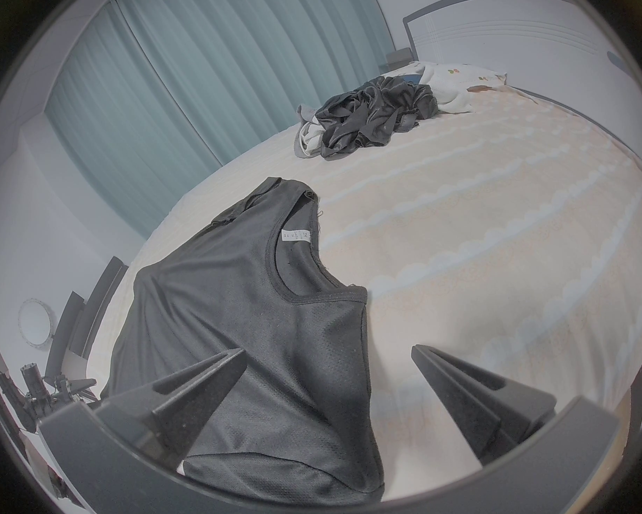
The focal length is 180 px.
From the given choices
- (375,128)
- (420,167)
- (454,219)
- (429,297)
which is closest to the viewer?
(429,297)

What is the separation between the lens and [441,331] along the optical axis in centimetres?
10.0

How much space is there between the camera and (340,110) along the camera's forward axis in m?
0.31

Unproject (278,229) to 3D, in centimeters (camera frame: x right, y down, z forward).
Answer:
(-5.6, -3.6, 23.3)

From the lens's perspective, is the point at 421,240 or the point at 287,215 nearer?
the point at 421,240

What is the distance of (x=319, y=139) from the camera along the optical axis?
13.89 inches

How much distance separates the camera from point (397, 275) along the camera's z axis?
5.47 inches

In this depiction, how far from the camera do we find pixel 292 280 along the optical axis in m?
0.17

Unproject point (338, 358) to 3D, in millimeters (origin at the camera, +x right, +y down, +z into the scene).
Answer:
(11, 64, 106)

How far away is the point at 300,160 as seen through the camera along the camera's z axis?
41.4 cm

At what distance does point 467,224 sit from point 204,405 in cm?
21.9

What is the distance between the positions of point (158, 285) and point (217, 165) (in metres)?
1.53

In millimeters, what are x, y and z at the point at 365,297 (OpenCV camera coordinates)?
(33, 30, 130)

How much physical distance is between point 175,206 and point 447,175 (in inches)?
62.53

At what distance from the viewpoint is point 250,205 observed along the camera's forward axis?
321mm

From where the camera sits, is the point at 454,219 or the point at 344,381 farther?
the point at 454,219

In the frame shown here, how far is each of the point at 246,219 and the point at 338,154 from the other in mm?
224

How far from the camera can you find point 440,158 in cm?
21.1

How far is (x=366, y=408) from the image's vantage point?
0.287ft

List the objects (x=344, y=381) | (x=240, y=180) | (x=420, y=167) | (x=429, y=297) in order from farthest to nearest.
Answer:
(x=240, y=180)
(x=420, y=167)
(x=429, y=297)
(x=344, y=381)

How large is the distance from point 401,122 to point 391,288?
0.38 meters

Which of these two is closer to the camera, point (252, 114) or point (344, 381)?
point (344, 381)

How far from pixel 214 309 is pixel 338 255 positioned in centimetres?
16.2
